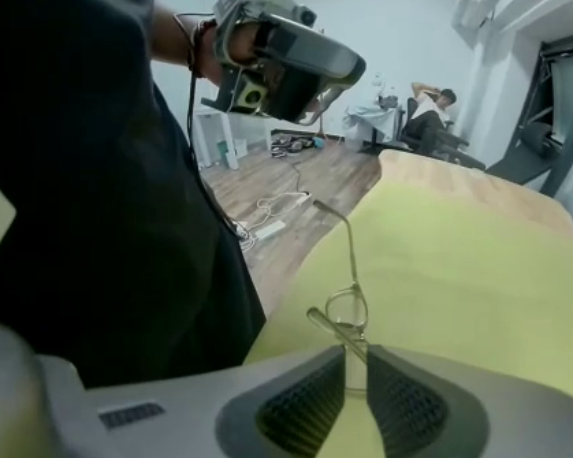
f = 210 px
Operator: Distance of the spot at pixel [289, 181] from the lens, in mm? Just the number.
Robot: 2160
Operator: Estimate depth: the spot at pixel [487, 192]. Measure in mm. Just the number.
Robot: 433
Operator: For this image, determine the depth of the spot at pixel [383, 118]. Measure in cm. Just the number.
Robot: 211.6
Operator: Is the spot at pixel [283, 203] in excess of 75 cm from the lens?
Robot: yes
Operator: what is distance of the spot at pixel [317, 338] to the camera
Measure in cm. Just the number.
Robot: 22.6
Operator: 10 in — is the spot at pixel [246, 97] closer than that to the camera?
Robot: yes
